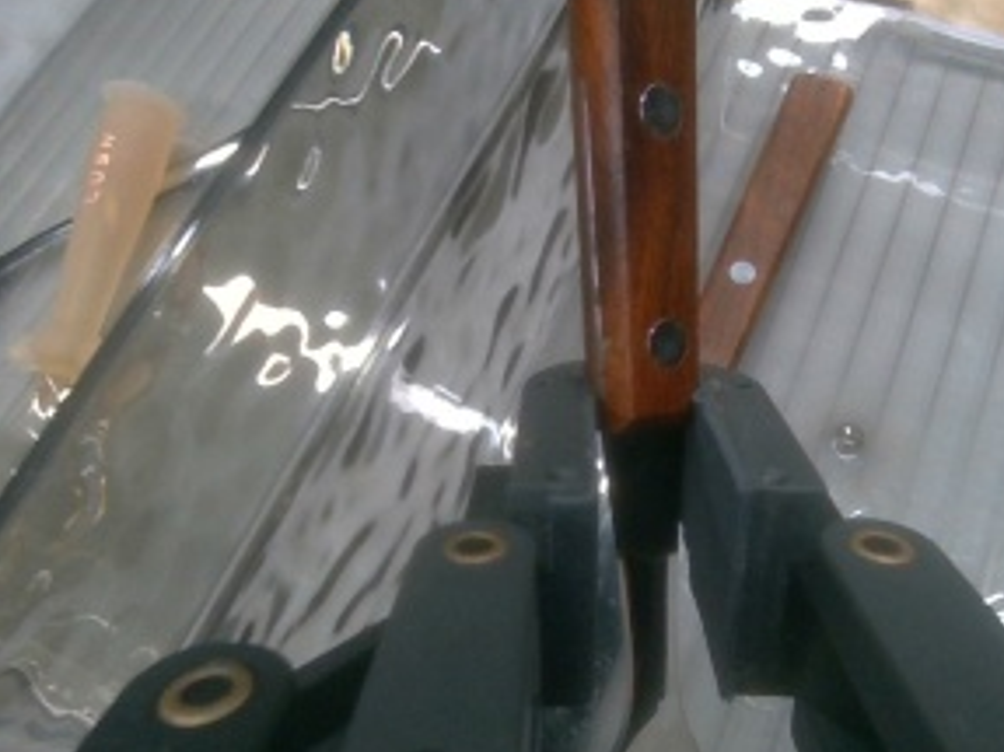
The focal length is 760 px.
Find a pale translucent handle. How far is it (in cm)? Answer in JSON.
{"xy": [110, 201], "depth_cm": 19.5}
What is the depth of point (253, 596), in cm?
17.1
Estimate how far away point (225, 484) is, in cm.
14.9
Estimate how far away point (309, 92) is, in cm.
13.0
